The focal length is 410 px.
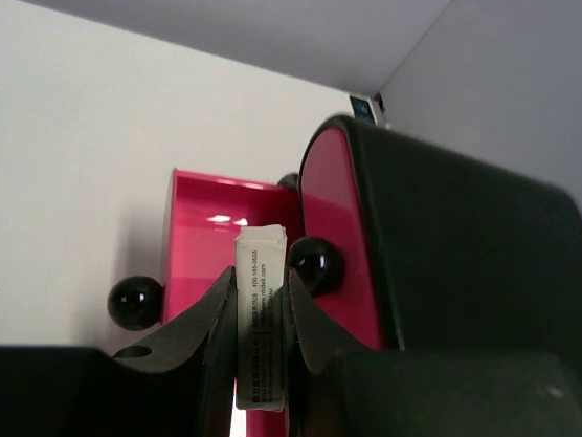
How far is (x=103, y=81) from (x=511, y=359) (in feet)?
1.46

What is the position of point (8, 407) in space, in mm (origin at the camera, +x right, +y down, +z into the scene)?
(-22, 14, 30)

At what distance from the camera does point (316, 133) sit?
26.0 centimetres

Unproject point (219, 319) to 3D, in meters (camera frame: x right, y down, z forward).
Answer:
(-0.017, 0.023, 0.094)

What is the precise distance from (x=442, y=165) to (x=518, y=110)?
264 millimetres

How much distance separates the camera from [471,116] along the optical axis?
0.50 metres

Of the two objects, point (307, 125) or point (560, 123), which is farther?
point (307, 125)

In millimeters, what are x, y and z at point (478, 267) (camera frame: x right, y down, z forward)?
(94, 25, 206)

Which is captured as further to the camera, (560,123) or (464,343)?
(560,123)

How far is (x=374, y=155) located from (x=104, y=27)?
37.5cm

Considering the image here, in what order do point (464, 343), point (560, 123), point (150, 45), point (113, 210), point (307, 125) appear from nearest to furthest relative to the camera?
point (464, 343) → point (113, 210) → point (560, 123) → point (150, 45) → point (307, 125)

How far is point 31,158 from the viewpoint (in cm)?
32.6

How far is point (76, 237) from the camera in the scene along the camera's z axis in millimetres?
310

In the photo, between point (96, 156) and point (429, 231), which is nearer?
point (429, 231)

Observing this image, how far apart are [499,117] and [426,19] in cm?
19.8

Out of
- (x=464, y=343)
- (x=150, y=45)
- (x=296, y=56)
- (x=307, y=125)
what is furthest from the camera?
(x=296, y=56)

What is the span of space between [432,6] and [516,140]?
0.23 meters

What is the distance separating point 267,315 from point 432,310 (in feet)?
0.30

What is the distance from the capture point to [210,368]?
7.0cm

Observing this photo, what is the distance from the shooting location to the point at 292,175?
0.966 feet

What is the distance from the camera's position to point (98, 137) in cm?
36.5

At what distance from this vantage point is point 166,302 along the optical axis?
21.2 cm

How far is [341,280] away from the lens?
0.20m
